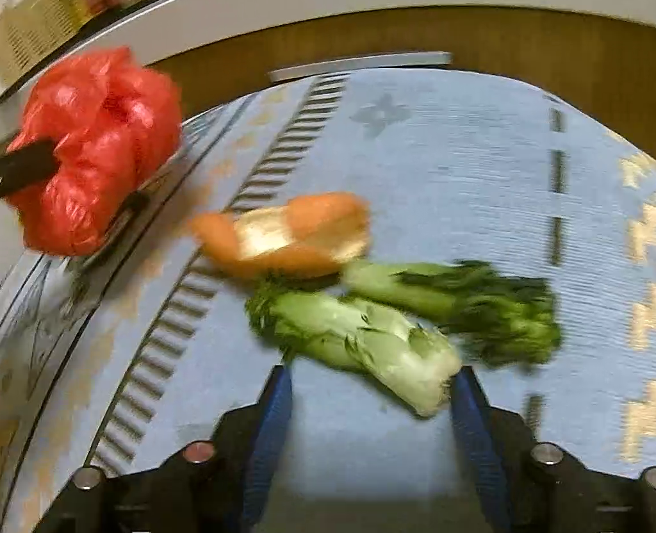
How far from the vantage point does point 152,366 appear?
169mm

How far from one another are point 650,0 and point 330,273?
0.959 ft

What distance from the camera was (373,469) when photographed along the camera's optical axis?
11.5 cm

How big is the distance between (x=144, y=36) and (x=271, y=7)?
0.126 metres

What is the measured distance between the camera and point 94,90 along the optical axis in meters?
0.141

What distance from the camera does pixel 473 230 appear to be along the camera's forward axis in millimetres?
160

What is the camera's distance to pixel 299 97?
278mm

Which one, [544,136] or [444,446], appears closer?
[444,446]

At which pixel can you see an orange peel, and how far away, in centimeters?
(287, 239), 15.3 centimeters

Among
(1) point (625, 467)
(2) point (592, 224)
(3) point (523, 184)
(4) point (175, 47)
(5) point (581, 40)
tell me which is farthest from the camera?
(4) point (175, 47)

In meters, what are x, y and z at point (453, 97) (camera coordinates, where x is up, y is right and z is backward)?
(0.105, 0.074, -0.219)

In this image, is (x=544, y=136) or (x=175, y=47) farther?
(x=175, y=47)

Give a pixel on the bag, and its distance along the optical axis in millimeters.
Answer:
[102,149], 151 millimeters

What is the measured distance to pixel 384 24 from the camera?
254 mm

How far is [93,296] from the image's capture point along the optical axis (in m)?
0.217

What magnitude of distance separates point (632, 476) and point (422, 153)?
177 mm

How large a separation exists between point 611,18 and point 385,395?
30.0 cm

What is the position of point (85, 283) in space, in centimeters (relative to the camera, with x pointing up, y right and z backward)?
(-0.9, -16.3, -22.9)

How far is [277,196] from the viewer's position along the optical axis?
0.214 m
